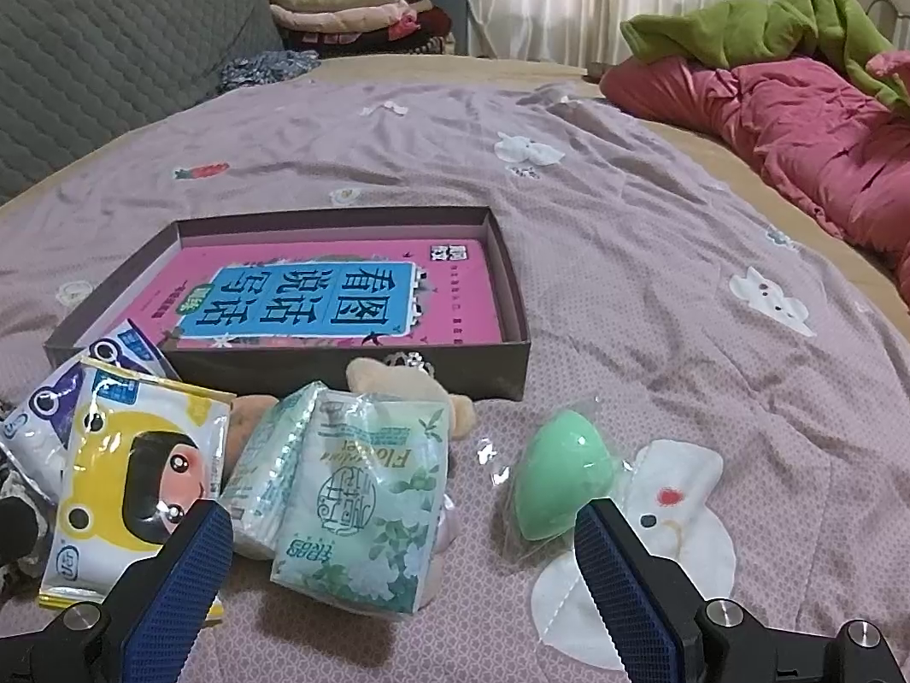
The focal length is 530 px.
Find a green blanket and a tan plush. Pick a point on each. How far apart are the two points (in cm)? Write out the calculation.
Green blanket: at (756, 36), depth ~ 71.7 cm
Tan plush: at (366, 375), depth ~ 23.0 cm
Gap in the image plane ~ 96.1 cm
Depth gap = 71.7 - 23.0 = 48.7 cm
Total distance = sqrt(gap in the image plane**2 + depth gap**2) = sqrt(96.1**2 + 48.7**2) = 107.7 cm
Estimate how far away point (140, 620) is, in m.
0.072
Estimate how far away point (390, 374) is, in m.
0.230
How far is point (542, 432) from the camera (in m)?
0.220
